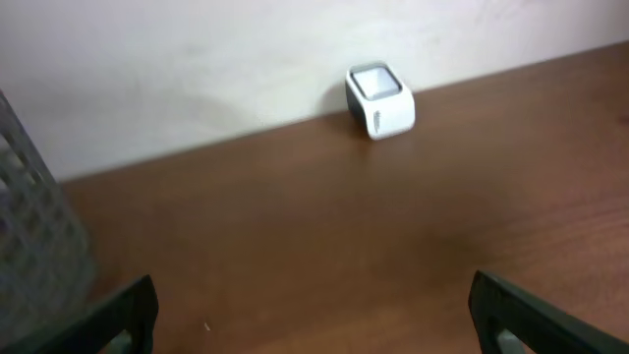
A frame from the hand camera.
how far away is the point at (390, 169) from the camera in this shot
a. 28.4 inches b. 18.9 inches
b. 18.9 inches

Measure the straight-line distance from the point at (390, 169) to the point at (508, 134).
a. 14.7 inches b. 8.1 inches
b. 8.1 inches

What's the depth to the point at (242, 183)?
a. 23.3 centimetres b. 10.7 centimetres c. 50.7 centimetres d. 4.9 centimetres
c. 50.7 centimetres

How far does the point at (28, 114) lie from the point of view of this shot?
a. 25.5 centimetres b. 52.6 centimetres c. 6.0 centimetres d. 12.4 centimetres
b. 52.6 centimetres

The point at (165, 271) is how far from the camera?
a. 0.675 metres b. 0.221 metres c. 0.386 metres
c. 0.386 metres

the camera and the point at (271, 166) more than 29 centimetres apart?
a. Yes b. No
a. Yes

